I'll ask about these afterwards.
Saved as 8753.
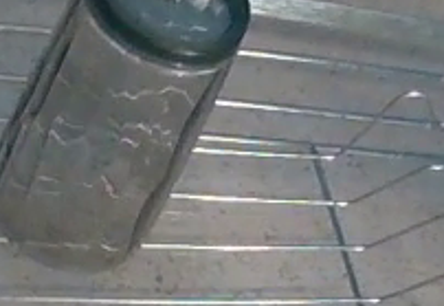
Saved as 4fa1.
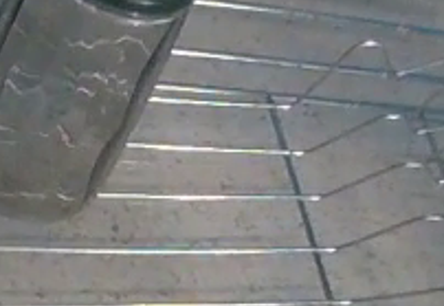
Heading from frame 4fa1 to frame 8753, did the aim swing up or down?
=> up
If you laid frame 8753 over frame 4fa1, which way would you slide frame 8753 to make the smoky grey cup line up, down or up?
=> up
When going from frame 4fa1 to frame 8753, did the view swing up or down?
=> up
